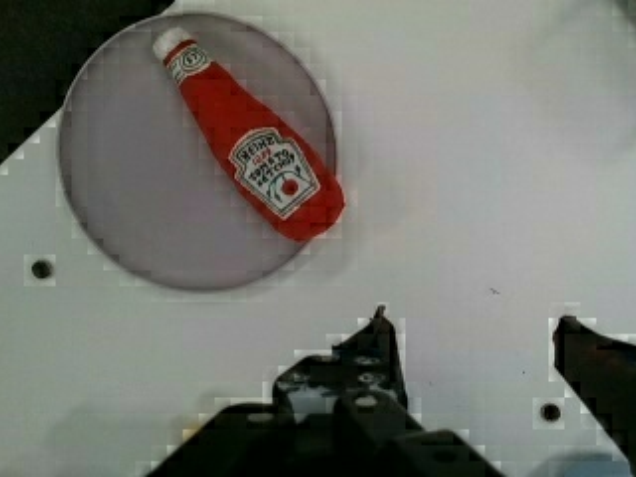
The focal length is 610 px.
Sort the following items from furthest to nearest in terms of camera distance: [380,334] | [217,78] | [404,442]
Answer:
[217,78] > [380,334] > [404,442]

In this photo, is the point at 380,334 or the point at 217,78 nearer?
the point at 380,334

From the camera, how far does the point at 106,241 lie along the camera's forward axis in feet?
1.732

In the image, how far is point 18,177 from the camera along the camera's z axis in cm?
54.2

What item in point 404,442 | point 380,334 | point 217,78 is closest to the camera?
point 404,442

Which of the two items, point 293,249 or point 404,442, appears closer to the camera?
point 404,442

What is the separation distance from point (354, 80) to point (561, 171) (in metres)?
0.203

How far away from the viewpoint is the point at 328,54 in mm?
541

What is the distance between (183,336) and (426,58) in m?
0.325

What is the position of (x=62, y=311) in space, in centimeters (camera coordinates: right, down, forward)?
(-21.8, 6.2, 54.5)

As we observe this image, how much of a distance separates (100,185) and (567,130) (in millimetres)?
409

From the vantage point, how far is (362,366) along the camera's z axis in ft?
0.413

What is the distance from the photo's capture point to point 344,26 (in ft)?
1.766

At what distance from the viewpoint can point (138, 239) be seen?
0.531 m

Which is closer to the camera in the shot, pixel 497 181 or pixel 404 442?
pixel 404 442

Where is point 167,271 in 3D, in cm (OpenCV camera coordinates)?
(-12.9, 2.8, 53.8)

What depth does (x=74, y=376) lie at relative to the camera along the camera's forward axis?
541mm

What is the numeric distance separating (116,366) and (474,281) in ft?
1.047

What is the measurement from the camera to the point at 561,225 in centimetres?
53.9

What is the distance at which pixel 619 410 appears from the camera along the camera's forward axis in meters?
0.141

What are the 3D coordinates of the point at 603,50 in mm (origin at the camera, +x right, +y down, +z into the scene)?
(257, -169, 537)

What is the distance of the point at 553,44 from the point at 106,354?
47.8 cm

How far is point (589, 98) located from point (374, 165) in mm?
205
